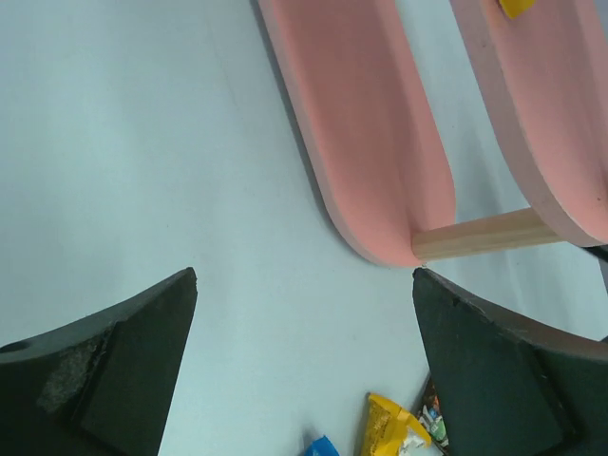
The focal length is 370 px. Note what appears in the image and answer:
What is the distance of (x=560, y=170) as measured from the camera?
210 millimetres

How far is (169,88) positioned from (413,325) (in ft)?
1.068

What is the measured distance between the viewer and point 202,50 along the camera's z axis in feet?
1.048

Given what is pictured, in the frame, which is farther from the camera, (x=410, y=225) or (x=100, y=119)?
(x=410, y=225)

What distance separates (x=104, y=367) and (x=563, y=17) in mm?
337

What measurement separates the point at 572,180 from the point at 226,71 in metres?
0.277

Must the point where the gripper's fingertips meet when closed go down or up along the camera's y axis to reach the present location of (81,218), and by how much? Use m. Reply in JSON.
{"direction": "up", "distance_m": 0.026}

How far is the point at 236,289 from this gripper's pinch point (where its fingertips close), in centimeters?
16.0

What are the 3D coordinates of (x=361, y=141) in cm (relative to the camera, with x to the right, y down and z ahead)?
(5.3, -8.7, 36.1)

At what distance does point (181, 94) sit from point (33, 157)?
11.7 cm

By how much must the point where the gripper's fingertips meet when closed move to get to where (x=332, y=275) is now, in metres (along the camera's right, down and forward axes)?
(0.026, 0.024, 0.201)

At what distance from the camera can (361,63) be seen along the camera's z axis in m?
0.382

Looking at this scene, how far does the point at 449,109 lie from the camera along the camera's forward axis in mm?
498

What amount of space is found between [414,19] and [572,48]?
0.948 ft

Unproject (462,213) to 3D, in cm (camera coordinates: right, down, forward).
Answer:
(19.8, -2.3, 47.3)

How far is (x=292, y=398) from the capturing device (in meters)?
0.306

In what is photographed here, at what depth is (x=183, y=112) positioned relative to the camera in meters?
0.301

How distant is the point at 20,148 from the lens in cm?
23.7

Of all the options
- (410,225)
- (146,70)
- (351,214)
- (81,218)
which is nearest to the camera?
(81,218)

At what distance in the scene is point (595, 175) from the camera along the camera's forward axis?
0.771ft

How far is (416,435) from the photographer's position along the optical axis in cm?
32.7

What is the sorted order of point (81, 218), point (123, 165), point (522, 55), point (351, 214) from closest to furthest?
point (522, 55)
point (81, 218)
point (123, 165)
point (351, 214)

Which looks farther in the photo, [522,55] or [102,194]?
[102,194]

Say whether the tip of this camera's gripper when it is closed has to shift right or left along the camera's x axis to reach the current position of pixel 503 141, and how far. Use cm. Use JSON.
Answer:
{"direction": "right", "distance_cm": 11.2}

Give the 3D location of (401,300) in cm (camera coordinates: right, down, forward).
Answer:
(9.9, 7.3, 39.1)

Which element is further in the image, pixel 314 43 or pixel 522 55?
pixel 314 43

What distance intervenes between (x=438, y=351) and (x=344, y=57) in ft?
1.077
